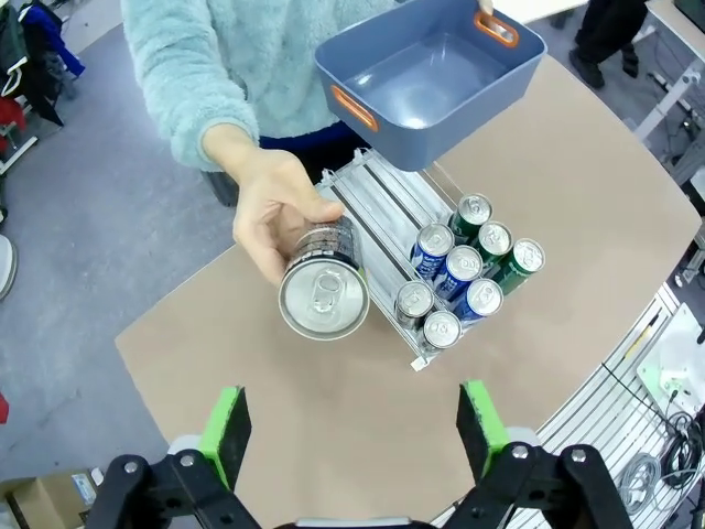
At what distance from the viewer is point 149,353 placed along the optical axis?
2.173 feet

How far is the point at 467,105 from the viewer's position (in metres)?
0.406

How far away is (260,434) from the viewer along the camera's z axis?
61.5 cm

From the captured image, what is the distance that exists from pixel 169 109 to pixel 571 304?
0.702 m

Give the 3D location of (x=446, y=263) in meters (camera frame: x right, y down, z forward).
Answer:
(0.129, -0.006, 0.538)

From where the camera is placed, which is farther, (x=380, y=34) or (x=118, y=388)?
(x=118, y=388)

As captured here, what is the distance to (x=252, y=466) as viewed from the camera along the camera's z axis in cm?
60.0

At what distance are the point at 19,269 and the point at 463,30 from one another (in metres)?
2.402

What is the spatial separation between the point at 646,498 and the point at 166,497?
3.313ft

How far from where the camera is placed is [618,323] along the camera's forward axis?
0.633m

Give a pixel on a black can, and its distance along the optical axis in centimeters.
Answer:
(323, 289), 22.1 centimeters

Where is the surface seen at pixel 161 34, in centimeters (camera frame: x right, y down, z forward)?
(-23.9, -29.0, 39.3)

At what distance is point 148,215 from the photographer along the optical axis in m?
1.749

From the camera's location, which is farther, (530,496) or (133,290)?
(133,290)

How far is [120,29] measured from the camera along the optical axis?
89.08 inches

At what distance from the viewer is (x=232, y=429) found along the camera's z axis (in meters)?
0.121

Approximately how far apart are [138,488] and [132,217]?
1.987 meters

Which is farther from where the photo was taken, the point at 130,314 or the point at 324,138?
the point at 130,314
